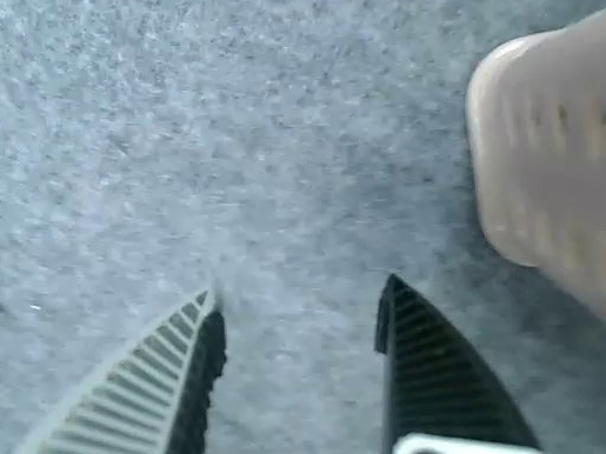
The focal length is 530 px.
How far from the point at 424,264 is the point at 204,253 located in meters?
0.073

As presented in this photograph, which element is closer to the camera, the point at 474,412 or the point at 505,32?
the point at 474,412

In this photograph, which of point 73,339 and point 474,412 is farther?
point 73,339

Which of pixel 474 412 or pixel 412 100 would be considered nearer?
pixel 474 412

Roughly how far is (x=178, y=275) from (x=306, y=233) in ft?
0.151

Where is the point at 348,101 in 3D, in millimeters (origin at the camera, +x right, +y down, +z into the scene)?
(14, -38, 163)

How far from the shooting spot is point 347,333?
0.185m

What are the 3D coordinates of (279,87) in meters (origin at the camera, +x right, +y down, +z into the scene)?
(-0.007, -0.042, 0.161)

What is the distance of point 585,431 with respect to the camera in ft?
0.641

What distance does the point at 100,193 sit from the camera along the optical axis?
0.563 feet

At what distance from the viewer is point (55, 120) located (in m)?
0.165

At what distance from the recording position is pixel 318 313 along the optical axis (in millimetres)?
183

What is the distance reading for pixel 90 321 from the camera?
0.604 ft

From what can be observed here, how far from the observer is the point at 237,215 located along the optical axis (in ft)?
0.567

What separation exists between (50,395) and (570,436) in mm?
188

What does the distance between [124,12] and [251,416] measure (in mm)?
142

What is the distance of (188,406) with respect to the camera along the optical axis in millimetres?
95

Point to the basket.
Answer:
[578, 160]
